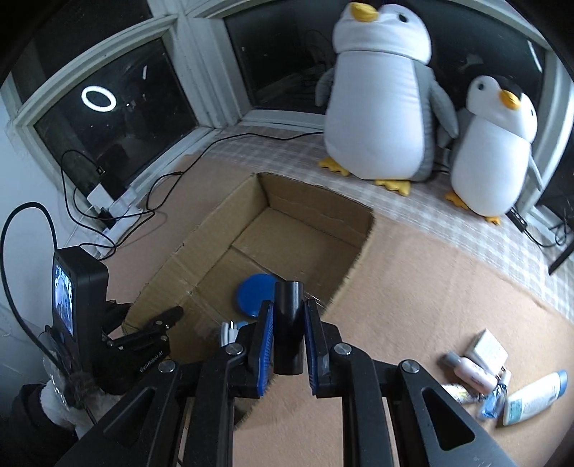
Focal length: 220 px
Q1. Assess if the spot at pixel (363, 372) is at a larger distance from the camera than the spot at pixel (404, 157). Reply YES or NO.
A1. NO

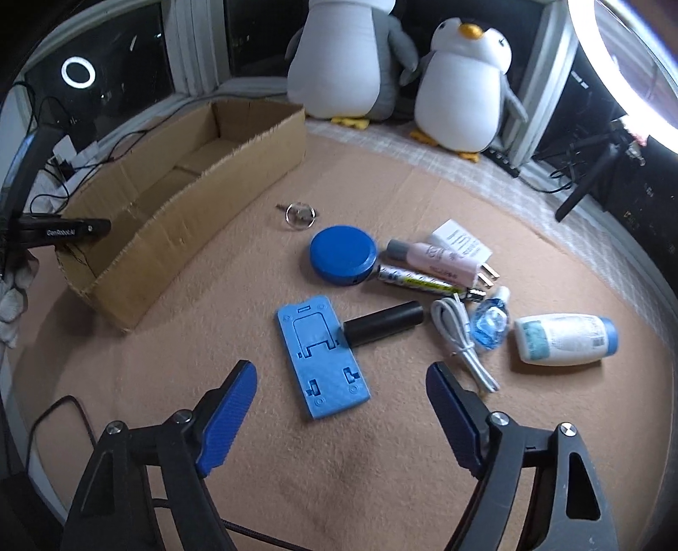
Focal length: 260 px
Q2. Assess if the spot at pixel (426, 91) is at a larger distance from the camera than the spot at pixel (381, 269). Reply YES or NO.
A2. YES

